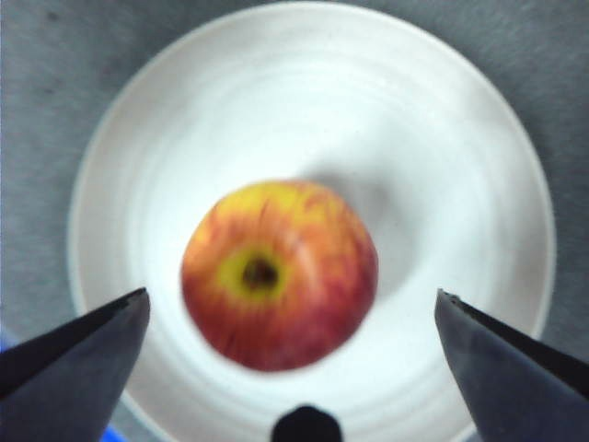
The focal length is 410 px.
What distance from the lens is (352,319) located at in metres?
0.14

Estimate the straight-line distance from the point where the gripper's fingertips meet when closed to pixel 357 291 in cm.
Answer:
1.9

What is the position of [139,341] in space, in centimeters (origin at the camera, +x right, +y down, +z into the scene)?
(-4.6, 3.4, 11.7)

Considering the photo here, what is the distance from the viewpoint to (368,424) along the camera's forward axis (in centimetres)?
17.8

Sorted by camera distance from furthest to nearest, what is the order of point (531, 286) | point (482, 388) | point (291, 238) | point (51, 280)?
point (51, 280) → point (531, 286) → point (291, 238) → point (482, 388)

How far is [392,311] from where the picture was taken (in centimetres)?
18.8

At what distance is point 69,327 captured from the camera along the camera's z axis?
9.9 centimetres

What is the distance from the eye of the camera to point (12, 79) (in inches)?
8.66

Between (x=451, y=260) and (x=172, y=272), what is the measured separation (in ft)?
0.43

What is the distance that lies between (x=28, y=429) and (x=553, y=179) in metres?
0.20

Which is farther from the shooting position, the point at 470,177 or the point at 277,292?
the point at 470,177

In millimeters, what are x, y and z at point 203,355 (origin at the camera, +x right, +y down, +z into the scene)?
(-47, 66, 201)

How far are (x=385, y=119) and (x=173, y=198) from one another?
0.11 meters

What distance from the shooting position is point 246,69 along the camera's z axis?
185 mm

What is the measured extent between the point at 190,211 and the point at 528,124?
0.16 meters

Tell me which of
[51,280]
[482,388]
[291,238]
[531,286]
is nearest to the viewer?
[482,388]

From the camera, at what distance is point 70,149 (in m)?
0.21

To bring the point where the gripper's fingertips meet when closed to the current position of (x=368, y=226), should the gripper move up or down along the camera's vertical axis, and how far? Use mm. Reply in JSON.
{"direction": "up", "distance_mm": 23}

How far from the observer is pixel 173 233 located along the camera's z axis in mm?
207

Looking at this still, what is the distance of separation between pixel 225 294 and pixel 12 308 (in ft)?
0.52

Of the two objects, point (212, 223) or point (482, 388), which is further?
point (212, 223)

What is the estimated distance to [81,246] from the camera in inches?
7.63

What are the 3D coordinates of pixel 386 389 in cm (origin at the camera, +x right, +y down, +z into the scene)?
(3.7, 7.4, 18.1)

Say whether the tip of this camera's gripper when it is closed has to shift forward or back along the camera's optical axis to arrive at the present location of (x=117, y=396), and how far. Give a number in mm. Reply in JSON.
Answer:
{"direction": "back", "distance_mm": 26}

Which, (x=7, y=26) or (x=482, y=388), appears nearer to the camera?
(x=482, y=388)

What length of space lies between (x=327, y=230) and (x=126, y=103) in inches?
4.48

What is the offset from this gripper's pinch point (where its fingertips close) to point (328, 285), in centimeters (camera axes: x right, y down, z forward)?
(0.8, -0.5, -0.4)
